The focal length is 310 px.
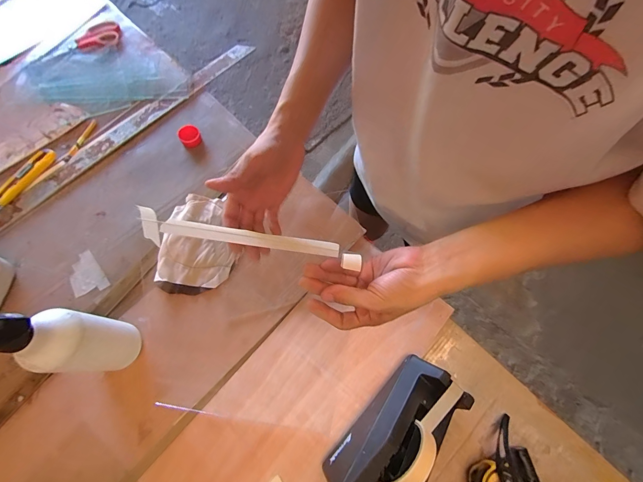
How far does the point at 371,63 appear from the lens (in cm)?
30.4

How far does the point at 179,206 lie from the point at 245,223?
9.03 inches

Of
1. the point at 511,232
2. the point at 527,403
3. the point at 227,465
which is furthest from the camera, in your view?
the point at 527,403

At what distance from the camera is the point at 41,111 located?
0.622 m

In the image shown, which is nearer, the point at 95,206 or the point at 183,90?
the point at 95,206

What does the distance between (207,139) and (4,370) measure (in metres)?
0.493

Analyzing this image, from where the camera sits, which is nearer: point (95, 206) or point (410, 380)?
point (410, 380)

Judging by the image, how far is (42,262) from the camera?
0.519m

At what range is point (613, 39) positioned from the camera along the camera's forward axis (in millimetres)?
175

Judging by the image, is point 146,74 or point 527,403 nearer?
point 527,403

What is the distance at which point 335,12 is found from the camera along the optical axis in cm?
35.5

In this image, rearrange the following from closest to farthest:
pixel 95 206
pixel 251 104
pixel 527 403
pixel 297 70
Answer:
pixel 297 70 < pixel 527 403 < pixel 95 206 < pixel 251 104

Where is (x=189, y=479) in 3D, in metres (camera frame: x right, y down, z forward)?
(-0.179, 0.323, 0.416)

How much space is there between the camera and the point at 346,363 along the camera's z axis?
47.7 centimetres

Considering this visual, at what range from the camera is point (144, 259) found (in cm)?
52.2

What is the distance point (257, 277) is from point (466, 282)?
0.326 m

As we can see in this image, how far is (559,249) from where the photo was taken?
30.0 cm

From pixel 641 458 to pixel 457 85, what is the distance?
1.617 m

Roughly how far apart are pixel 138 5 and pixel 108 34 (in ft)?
5.544

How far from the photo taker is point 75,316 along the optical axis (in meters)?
0.350

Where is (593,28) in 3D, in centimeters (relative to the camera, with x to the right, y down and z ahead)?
(15.3, -11.9, 17.8)

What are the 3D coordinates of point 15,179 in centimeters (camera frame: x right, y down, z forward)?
(-55.7, -11.1, 56.2)

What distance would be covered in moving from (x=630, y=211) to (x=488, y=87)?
7.08 inches
